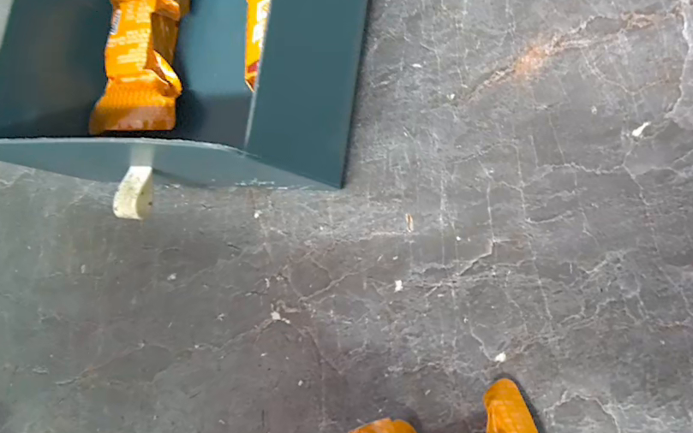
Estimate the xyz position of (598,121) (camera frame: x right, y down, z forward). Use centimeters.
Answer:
(9.7, -3.4, 20.4)

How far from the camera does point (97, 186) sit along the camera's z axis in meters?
0.38

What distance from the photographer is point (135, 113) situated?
0.35 meters

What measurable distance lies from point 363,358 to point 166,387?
0.11 meters

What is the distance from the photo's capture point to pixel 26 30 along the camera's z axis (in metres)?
0.36

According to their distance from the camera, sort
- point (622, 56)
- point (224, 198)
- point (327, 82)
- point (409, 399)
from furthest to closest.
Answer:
point (224, 198) > point (327, 82) > point (409, 399) > point (622, 56)

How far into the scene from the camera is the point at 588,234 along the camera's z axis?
19.8 centimetres

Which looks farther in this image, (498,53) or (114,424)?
(114,424)

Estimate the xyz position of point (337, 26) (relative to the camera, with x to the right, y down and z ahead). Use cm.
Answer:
(-0.2, -7.9, 26.3)

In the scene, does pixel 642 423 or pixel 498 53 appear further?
pixel 498 53

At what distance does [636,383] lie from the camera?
17.9cm

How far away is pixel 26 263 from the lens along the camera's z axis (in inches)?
15.89

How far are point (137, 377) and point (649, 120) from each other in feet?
0.88

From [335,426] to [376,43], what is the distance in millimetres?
163

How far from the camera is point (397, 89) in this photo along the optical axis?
26.7 cm

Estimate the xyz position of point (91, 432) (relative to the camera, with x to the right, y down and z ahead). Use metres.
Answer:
(-0.120, 0.100, 0.334)

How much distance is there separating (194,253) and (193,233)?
1.1 cm

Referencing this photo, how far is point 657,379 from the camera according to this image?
17.5 centimetres

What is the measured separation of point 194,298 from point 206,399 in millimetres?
46

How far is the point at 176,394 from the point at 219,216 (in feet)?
0.26

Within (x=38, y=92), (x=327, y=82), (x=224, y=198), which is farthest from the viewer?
(x=38, y=92)

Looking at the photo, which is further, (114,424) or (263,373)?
(114,424)

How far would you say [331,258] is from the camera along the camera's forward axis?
10.56 inches
